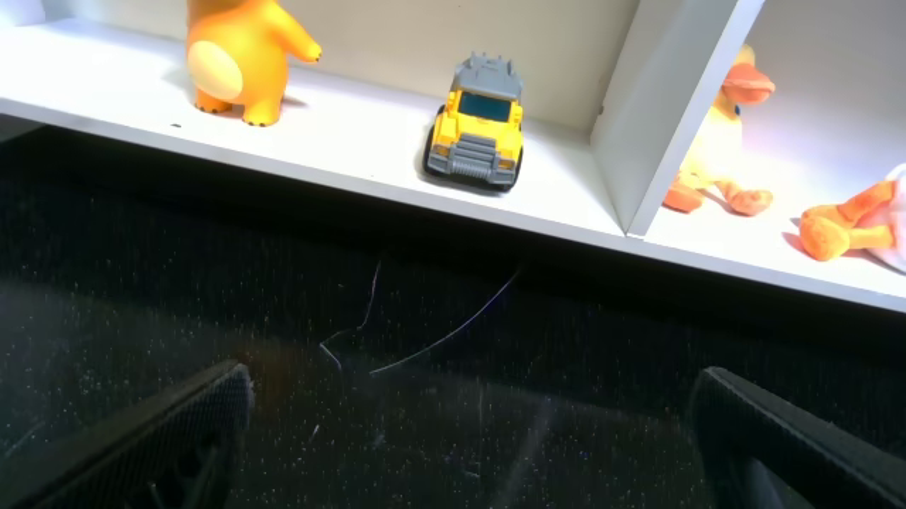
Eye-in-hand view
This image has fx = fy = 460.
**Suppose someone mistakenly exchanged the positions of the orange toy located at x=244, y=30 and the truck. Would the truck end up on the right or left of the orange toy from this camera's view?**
Left

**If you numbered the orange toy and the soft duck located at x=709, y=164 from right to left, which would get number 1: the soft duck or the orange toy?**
The soft duck

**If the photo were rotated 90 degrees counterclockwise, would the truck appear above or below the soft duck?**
Below

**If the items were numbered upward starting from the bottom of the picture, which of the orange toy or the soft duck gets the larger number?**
The orange toy

